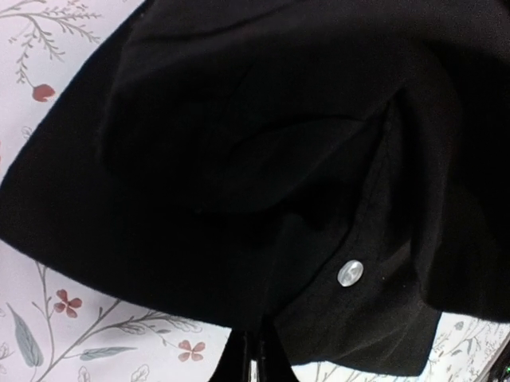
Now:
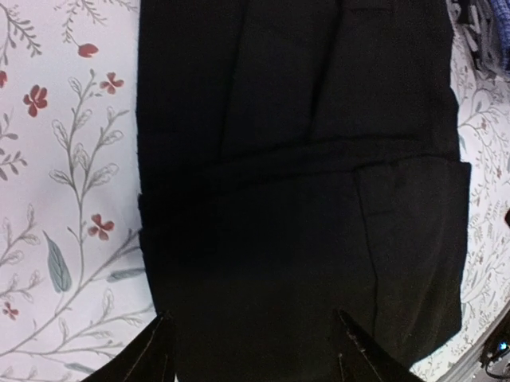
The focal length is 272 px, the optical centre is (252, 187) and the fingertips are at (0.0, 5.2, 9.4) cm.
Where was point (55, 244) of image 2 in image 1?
[21, 319]
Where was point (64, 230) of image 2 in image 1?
[28, 304]
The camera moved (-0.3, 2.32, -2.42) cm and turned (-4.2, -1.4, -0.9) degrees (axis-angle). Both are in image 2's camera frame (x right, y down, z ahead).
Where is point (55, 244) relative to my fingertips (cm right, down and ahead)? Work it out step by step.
Same point in image 1: (21, 319)
Lens distortion: too large to triangulate
Depth by eye ≈ 11.6 cm
Right of the camera ≈ -10.5 cm
Down from the camera ≈ 3.0 cm
From the fingertips = (right, down, depth) - fingertips = (-10.5, 3.0, 11.6) - (0.0, 5.2, 9.4) = (-10.5, -2.2, 2.2) cm
Would the fingertips close on that exact spot? no
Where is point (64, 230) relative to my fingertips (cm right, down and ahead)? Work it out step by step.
Same point in image 1: (28, 304)
Lens distortion: too large to triangulate
Depth by eye ≈ 11.8 cm
Right of the camera ≈ -9.9 cm
Down from the camera ≈ 2.3 cm
From the fingertips = (right, down, depth) - fingertips = (-9.9, 2.3, 11.8) - (0.0, 5.2, 9.4) = (-9.9, -2.9, 2.4) cm
Would the fingertips close on that exact spot? no
